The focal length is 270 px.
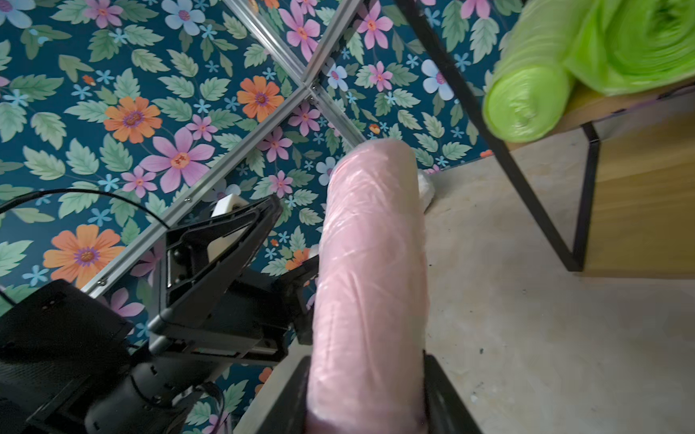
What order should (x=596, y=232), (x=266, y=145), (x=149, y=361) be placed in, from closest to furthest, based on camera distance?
(x=149, y=361) < (x=596, y=232) < (x=266, y=145)

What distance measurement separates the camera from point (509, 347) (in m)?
0.27

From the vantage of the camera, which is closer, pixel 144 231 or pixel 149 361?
pixel 149 361

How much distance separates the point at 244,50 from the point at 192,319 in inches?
30.41

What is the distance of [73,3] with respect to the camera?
0.60 metres

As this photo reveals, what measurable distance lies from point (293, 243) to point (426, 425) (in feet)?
2.31

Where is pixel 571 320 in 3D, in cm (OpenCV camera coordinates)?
(21.3, 9.2, 24.4)

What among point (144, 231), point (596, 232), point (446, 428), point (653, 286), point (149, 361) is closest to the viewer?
point (446, 428)

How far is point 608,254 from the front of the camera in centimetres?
25.0

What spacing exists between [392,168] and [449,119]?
557mm

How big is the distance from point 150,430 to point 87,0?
0.82 metres

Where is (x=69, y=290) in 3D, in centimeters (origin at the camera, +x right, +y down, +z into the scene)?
(-18.8, 4.6, 19.2)

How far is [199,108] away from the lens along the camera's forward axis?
68.3 cm

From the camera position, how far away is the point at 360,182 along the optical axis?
11.0 cm

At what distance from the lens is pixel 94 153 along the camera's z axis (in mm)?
599

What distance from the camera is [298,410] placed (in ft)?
0.25

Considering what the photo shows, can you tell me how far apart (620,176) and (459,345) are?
0.851 ft

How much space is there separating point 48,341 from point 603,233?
18.21 inches

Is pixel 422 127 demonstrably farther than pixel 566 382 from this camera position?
Yes

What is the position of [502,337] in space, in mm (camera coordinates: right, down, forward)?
(170, 122, 284)

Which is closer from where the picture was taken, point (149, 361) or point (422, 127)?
point (149, 361)

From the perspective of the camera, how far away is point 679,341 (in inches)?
7.24

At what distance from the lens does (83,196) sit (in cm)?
58.9
